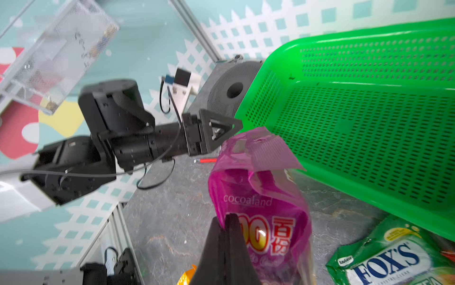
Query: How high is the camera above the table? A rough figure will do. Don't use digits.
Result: Fourteen inches.
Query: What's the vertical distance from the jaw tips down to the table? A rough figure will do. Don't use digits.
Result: Ten inches.
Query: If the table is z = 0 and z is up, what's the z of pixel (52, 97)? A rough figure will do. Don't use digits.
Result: Fourteen inches.
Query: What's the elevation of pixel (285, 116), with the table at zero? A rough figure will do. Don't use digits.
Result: Zero inches.
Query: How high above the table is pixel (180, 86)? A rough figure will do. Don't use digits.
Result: Nine inches.
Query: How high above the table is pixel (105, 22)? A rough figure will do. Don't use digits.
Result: Fourteen inches.
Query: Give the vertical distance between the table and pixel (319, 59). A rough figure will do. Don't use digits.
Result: Two inches.
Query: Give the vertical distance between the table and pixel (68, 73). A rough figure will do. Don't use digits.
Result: Fourteen inches.
